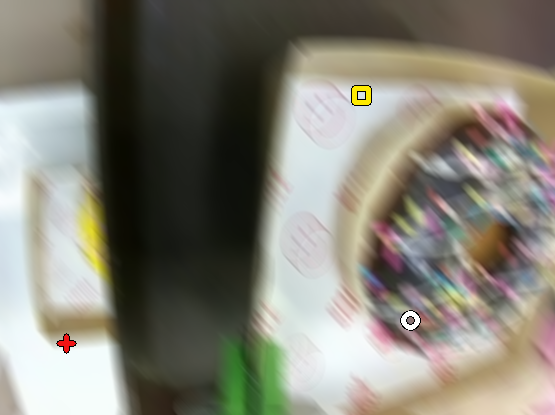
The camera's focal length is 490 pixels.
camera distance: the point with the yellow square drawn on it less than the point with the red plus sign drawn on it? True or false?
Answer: true
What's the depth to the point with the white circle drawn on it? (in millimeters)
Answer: 168
